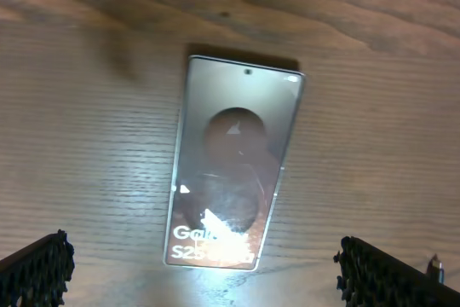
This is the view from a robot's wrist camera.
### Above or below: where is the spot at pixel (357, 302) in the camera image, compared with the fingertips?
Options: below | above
below

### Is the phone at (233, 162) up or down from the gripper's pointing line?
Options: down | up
down

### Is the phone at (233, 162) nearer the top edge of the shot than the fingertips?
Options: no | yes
yes

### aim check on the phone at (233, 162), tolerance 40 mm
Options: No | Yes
Yes

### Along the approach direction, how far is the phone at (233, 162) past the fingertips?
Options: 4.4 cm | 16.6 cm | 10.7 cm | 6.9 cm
10.7 cm

